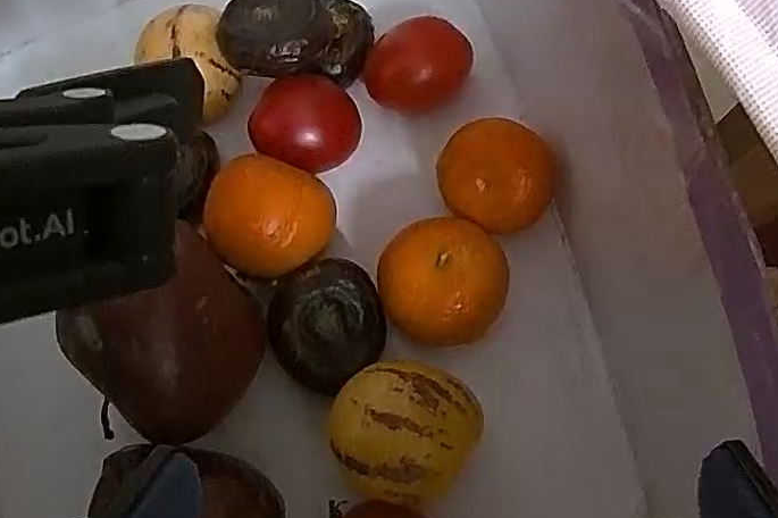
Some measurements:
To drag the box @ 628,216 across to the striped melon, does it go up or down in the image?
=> Down.
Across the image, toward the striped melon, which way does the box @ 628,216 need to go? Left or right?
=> Left.
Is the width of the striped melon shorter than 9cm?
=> Yes.
